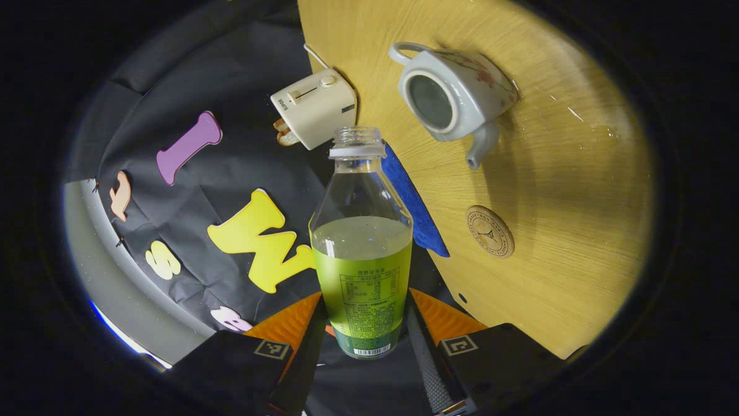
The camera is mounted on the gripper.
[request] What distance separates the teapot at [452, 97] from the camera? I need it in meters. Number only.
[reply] 0.081
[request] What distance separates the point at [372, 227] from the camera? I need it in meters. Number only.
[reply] 0.090
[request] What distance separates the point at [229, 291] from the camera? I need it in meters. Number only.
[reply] 0.529
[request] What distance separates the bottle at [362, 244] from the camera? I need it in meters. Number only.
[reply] 0.087
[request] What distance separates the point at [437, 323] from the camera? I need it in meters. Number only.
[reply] 0.086
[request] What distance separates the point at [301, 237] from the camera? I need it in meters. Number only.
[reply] 0.521
